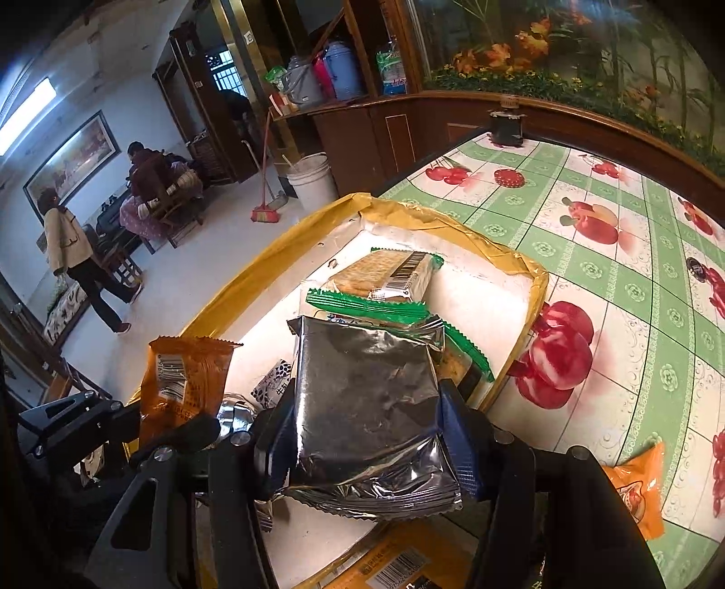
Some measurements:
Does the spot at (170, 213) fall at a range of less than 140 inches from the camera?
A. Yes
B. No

A. Yes

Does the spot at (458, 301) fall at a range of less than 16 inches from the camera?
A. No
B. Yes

B. Yes

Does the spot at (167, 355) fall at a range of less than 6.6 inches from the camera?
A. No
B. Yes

B. Yes

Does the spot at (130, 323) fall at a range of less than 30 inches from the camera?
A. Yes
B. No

B. No

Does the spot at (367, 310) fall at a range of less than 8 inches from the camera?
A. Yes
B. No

A. Yes

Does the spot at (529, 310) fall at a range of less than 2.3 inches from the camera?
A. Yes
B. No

B. No

